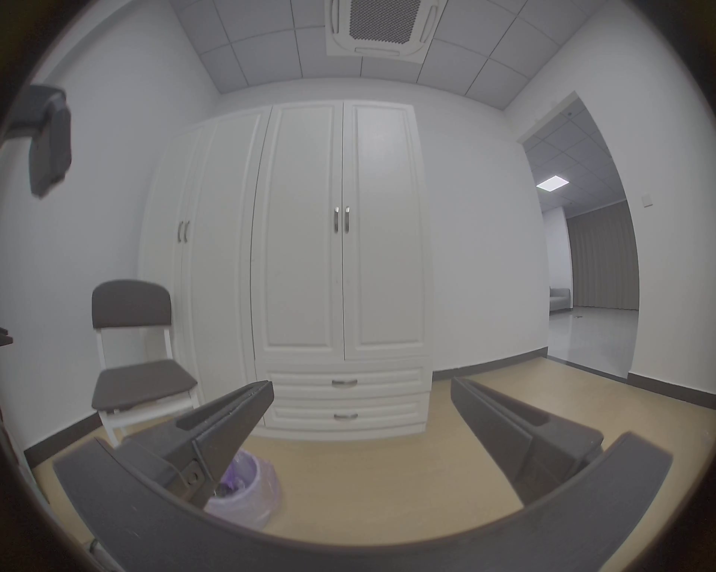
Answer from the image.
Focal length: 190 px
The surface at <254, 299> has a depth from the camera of 76.9 cm.
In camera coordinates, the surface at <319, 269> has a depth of 79.3 cm.
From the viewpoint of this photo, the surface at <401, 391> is 80.7 cm away.
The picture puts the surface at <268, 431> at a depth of 77.3 cm.
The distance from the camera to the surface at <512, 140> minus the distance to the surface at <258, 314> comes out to 72.4 cm.
